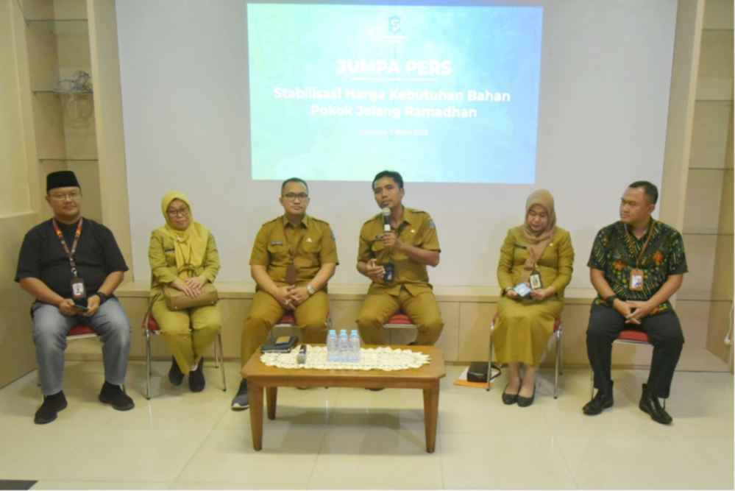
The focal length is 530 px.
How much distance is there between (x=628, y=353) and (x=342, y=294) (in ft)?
6.91

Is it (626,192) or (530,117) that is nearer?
(626,192)

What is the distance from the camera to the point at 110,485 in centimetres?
243

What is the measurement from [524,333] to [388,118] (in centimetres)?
186

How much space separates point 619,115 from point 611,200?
63cm

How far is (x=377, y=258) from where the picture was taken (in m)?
3.68

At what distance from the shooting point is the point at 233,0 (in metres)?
3.93

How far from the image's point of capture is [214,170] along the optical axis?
4.13 m

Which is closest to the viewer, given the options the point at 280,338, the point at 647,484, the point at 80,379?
the point at 647,484

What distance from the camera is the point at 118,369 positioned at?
321 cm

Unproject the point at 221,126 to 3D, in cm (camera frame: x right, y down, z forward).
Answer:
(-113, -92, 407)

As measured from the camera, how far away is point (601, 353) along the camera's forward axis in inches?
124

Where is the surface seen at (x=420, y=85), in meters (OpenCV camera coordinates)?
(0.40, -1.19, 3.95)

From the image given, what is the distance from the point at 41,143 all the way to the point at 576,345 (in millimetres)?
4141

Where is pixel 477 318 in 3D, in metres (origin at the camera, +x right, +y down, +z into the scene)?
(0.80, 0.53, 3.82)

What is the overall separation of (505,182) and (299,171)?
1.59 metres

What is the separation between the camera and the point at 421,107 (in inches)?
156

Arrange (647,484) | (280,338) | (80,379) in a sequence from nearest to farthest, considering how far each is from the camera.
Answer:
(647,484) → (280,338) → (80,379)

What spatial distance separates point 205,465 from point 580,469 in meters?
1.83

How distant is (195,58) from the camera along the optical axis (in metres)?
4.00

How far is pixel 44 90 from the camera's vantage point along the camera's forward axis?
386 cm

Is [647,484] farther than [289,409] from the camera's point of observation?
No

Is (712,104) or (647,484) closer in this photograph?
(647,484)
